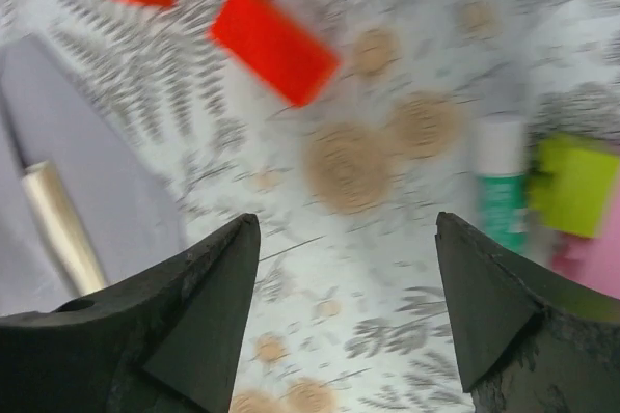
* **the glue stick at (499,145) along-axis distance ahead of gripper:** 41 mm
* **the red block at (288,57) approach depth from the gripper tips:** 69 mm
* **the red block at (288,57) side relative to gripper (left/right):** left
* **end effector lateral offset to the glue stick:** right 61 mm
